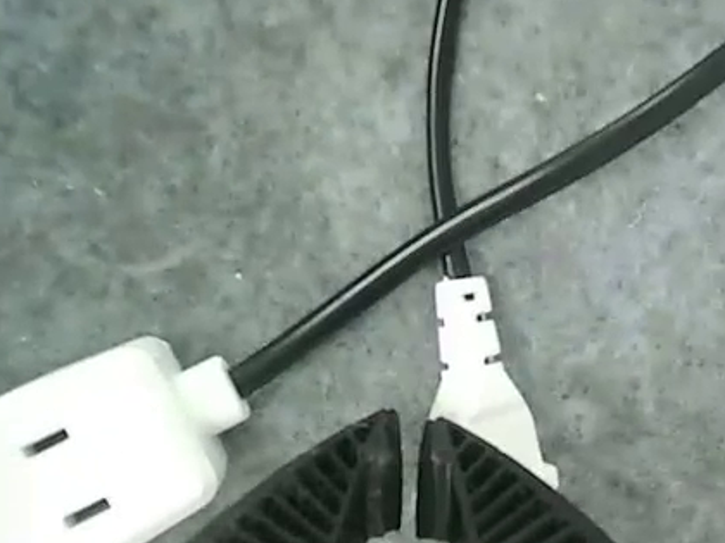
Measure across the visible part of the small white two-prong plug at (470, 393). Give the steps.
Physical size ≈ 1.6 cm
Opposite edges: (431, 409), (510, 379)
Size in the image = √((510 − 431)² + (409 − 379)²) = 85 px
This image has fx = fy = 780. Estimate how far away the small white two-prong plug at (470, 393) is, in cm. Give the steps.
Depth = focal length × physical size ÷ size in the image = 780 × 1.6 ÷ 85 = 14.7 cm
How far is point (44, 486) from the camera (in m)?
0.121
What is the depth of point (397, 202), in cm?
14.5
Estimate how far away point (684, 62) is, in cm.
14.6
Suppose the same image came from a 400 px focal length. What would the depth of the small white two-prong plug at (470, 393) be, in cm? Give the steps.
Depth = focal length × physical size ÷ size in the image = 400 × 1.6 ÷ 85 = 7.5 cm
